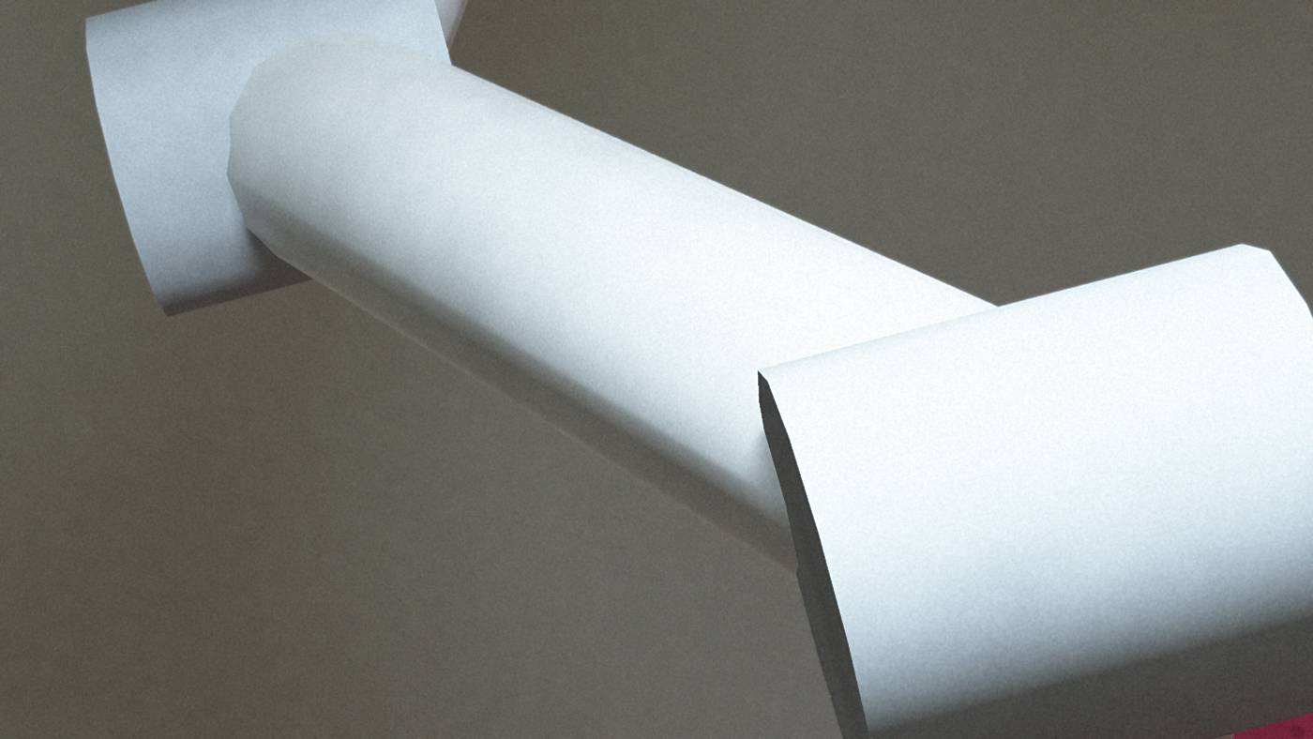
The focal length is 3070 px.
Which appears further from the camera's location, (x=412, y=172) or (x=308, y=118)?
(x=308, y=118)

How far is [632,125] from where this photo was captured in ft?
6.405

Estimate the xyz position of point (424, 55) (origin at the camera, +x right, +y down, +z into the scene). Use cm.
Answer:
(-5.9, -8.0, 78.0)

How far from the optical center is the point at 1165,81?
1.928m

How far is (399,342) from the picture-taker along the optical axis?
1884 millimetres

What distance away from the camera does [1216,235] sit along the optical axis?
6.115ft

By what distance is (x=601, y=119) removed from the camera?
6.421ft

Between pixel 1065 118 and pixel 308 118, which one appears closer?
pixel 308 118

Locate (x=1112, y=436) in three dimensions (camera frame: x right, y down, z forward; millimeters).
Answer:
(76, 11, 512)

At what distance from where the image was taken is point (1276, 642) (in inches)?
20.35

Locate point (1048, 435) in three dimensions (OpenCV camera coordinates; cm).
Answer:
(6.6, 1.1, 51.3)

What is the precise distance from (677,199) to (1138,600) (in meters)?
0.170

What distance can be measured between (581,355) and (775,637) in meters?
1.132

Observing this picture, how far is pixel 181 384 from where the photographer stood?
1.884m

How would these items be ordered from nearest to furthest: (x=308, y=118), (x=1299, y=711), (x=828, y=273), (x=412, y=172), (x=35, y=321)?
1. (x=1299, y=711)
2. (x=828, y=273)
3. (x=412, y=172)
4. (x=308, y=118)
5. (x=35, y=321)

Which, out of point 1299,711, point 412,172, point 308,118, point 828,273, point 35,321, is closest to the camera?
point 1299,711

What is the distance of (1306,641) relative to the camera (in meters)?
0.518

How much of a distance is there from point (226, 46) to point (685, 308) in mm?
232

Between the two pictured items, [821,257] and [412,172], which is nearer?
[821,257]

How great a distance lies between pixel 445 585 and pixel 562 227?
1154mm

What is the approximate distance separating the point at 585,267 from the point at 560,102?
4.387 feet

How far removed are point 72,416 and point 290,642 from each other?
21.7 cm

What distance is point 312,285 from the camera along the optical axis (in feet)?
6.275
